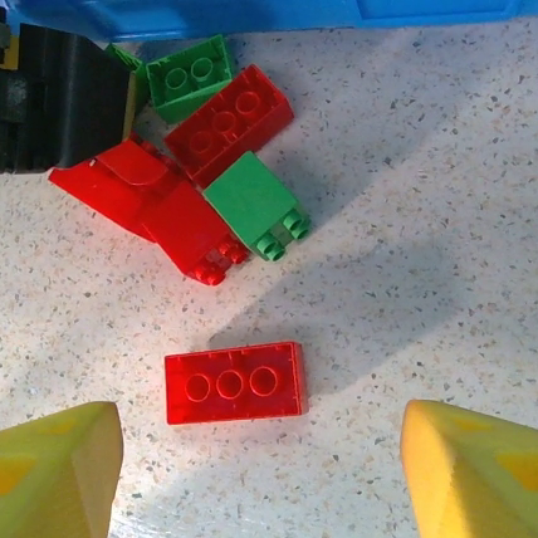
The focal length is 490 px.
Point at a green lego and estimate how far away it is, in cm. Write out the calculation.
Position in the image: (182, 78)
Opposite edges: (151, 97), (231, 65)
Size in pixels = √((231 - 151)² + (97 - 65)²) = 86 px
True size ≈ 4.9 cm
Depth = focal length × true size / size in pixels = 490 × 4.9 / 86 = 27.9 cm
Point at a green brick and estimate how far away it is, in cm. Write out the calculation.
Position in the image: (247, 195)
Opposite edges: (225, 171), (289, 242)
Size in pixels = √((289 - 225)² + (242 - 171)²) = 96 px
True size ≈ 4.7 cm
Depth = focal length × true size / size in pixels = 490 × 4.7 / 96 = 24.0 cm
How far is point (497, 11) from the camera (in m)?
0.224
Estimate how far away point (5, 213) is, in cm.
31.8
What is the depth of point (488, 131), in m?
0.237
